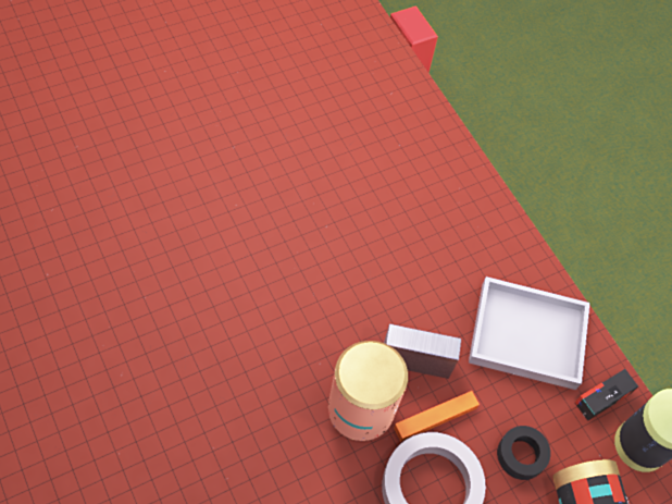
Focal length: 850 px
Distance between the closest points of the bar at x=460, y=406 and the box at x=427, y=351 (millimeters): 27mm
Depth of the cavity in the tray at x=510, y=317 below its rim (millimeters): 15mm
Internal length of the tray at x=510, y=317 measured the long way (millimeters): 119mm
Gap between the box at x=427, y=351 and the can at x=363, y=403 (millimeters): 21mm
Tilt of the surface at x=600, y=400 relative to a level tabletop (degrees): 0°
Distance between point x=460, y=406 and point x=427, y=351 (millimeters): 77mm
